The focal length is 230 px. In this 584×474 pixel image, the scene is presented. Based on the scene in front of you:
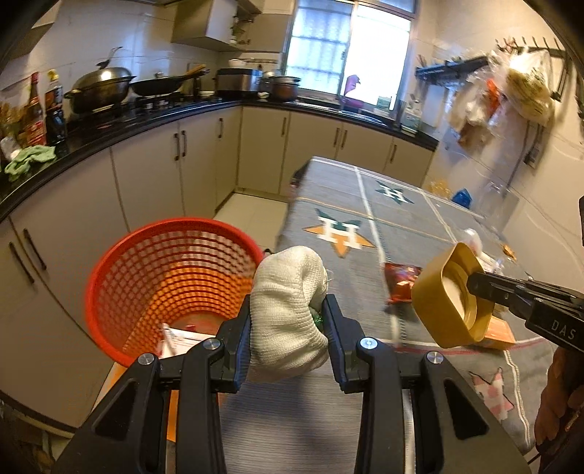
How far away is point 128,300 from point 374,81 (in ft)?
7.335

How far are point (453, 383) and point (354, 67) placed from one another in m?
2.234

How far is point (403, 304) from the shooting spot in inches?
9.00

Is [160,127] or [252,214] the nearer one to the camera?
[160,127]

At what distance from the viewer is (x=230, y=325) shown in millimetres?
87

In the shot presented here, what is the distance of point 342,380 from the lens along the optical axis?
0.065 metres

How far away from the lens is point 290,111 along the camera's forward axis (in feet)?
4.407

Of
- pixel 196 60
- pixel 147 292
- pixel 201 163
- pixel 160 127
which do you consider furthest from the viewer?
pixel 196 60

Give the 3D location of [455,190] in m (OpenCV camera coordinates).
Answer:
(0.936, -0.295, 0.999)

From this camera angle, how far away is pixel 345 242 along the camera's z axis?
11.83 inches

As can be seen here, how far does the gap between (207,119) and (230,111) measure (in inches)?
11.39

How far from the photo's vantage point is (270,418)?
122 mm

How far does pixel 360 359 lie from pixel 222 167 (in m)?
1.500

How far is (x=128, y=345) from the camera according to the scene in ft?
0.634

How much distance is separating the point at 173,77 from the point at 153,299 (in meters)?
1.087

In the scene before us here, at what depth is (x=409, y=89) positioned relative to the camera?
1418 millimetres

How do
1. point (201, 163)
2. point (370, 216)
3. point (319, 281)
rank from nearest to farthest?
point (319, 281) → point (370, 216) → point (201, 163)

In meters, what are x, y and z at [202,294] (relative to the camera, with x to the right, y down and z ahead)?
(-0.140, 0.083, 0.331)

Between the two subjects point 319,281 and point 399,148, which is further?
point 399,148

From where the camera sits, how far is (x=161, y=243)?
0.269 m

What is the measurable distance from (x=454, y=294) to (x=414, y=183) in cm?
161.5

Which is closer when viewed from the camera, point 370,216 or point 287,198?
point 370,216

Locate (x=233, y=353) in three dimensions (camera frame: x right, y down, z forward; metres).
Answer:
(-0.021, 0.040, 0.073)
